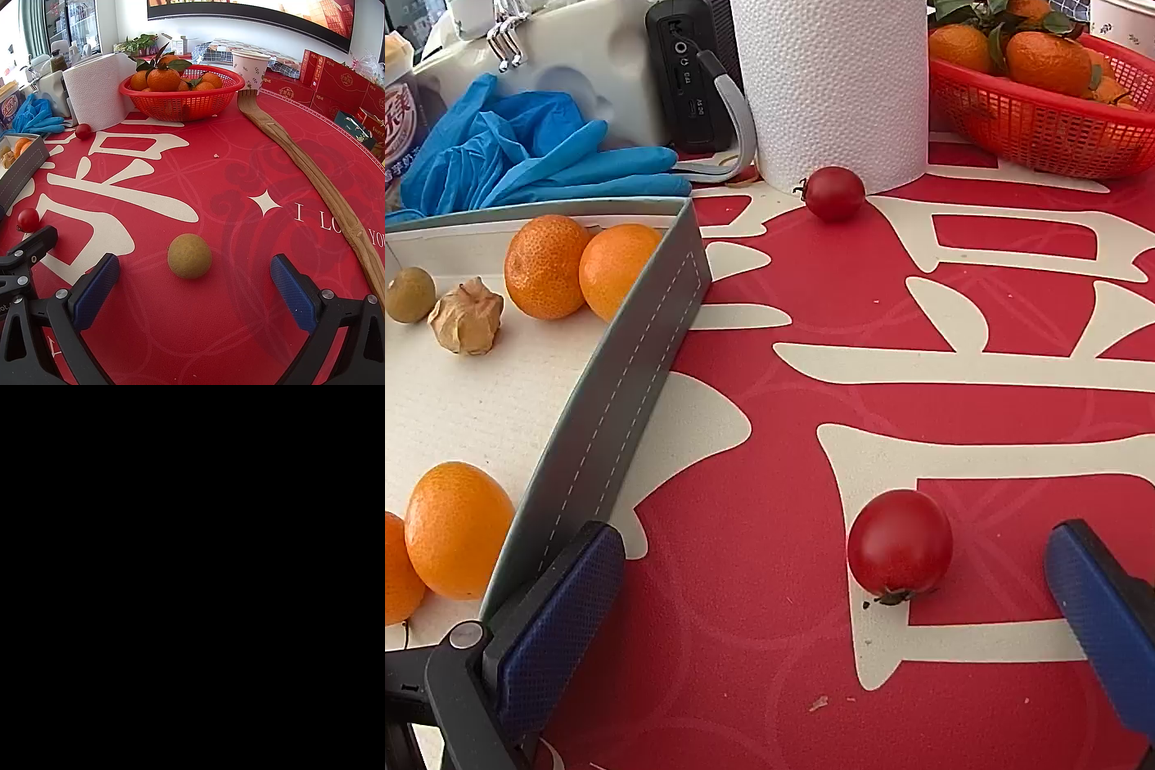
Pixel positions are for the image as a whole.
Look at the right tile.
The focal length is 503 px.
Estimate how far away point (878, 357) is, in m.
0.15
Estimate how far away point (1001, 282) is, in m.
0.17
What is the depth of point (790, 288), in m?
0.17
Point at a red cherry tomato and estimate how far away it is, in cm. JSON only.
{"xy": [900, 546], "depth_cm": 9.5}
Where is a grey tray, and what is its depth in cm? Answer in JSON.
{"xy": [650, 334], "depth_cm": 13.3}
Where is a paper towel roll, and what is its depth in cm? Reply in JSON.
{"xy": [838, 72], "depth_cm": 15.7}
